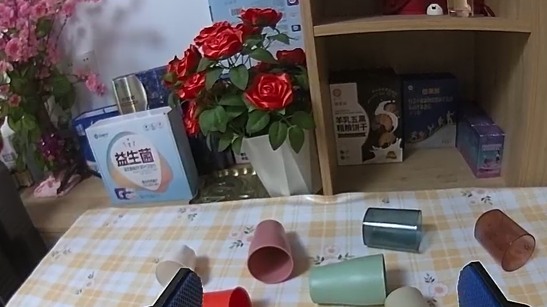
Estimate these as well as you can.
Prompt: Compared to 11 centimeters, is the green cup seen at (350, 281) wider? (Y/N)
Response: N

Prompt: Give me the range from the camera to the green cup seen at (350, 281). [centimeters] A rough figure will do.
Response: 46

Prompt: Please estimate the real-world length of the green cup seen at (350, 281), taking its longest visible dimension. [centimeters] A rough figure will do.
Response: 10

